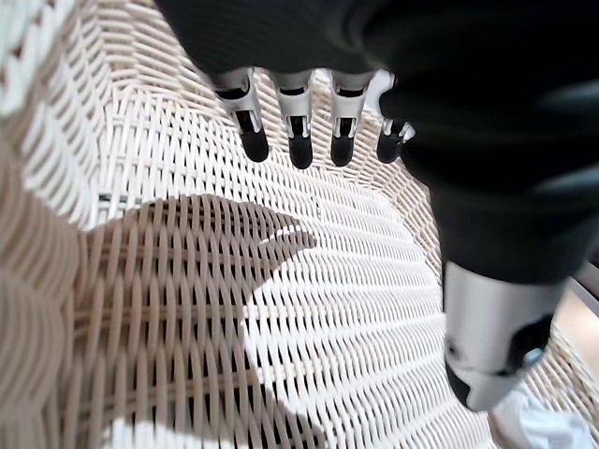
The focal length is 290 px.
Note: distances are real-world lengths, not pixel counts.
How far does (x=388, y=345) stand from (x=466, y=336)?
12.2 centimetres

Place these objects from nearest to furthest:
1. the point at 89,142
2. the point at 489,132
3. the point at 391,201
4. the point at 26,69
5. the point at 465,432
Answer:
1. the point at 489,132
2. the point at 26,69
3. the point at 89,142
4. the point at 465,432
5. the point at 391,201

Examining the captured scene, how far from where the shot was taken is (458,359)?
0.249ft

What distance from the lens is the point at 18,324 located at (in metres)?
0.066

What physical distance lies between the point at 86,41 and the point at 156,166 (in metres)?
0.056

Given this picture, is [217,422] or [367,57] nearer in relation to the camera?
[367,57]

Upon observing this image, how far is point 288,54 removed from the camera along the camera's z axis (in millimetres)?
72

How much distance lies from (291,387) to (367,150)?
0.713ft

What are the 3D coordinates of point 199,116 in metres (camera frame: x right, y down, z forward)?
(-0.070, -0.082, 0.193)

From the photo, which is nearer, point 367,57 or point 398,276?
point 367,57

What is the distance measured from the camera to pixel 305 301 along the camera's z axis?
0.522ft

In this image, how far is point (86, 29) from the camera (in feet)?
0.410

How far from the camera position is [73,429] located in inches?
3.04

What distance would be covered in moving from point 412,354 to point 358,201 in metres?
0.141

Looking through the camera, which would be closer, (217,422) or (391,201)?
(217,422)

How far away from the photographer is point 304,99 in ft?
0.400

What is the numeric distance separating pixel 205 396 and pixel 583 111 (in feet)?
0.395

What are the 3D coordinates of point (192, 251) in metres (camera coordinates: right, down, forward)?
(-0.051, 0.004, 0.132)

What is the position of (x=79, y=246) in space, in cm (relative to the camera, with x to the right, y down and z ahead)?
(-7.9, 0.2, 10.2)

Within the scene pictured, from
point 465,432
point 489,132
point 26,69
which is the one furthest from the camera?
point 465,432

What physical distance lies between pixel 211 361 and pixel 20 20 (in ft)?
0.368

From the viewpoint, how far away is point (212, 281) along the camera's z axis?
13.0 centimetres

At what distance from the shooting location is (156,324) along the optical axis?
10.5 centimetres
